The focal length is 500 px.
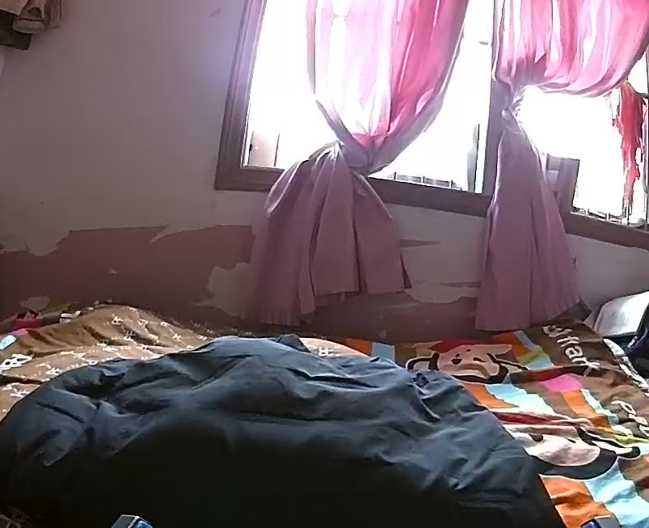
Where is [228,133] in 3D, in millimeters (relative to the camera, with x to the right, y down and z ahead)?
(-312, -436, 1567)

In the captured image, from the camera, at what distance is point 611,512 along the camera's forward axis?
0.517m

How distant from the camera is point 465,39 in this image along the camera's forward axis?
5.331 feet

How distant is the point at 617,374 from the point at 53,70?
208.0cm

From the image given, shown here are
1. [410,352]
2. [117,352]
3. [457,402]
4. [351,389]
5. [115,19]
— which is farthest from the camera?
[115,19]

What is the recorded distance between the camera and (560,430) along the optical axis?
758 millimetres

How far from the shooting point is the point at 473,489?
1.121 ft

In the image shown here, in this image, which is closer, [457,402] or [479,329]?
[457,402]

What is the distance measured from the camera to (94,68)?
154.4 cm

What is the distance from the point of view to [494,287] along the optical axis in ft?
4.990

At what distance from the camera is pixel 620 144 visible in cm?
164.7

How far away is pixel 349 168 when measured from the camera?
1.547m

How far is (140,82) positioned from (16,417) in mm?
1441

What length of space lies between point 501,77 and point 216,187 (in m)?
1.031

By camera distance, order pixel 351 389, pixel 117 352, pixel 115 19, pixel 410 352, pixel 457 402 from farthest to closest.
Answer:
1. pixel 115 19
2. pixel 410 352
3. pixel 117 352
4. pixel 457 402
5. pixel 351 389

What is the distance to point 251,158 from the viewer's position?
62.87 inches

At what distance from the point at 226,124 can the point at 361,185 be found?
48.2 cm

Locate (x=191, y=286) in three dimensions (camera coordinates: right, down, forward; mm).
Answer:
(-424, 62, 1558)

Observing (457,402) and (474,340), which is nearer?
(457,402)

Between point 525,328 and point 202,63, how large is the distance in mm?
1376

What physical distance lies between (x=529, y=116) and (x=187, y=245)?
4.118ft

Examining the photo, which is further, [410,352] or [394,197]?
[394,197]

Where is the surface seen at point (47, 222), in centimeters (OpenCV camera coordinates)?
(-95.7, -19.0, 153.9)
